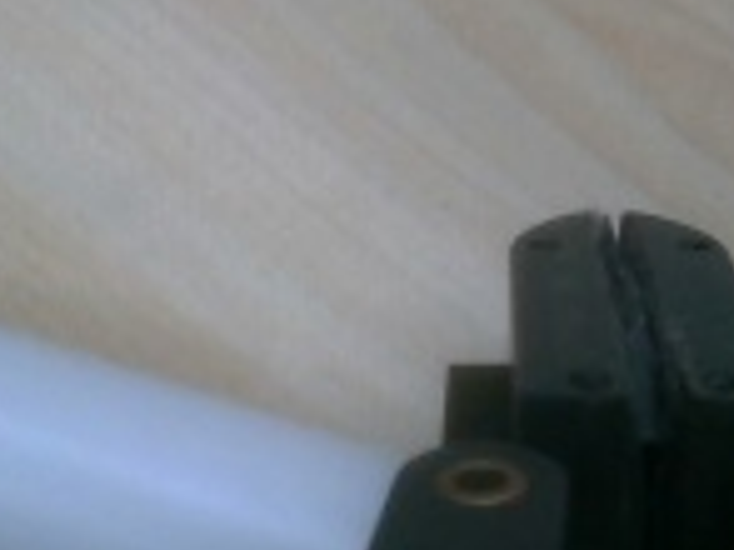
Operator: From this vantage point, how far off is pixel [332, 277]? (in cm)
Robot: About 13.4 centimeters.
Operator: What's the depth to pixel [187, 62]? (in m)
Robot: About 0.146 meters.
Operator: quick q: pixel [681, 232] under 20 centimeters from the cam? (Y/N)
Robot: Y.
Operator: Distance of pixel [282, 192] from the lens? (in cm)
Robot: About 13.8 centimeters.
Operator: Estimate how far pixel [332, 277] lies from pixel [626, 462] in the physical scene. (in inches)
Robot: About 2.5 inches.
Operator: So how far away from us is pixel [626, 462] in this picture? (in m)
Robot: About 0.076 meters.
